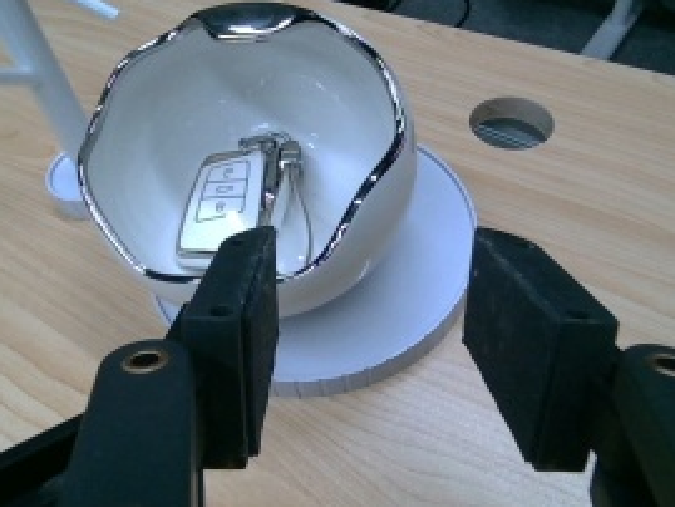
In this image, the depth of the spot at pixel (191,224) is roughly 253 millimetres.
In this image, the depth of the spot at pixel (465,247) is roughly 264 millimetres.
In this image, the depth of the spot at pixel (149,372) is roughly 68 millimetres.
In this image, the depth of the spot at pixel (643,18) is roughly 1492 millimetres.
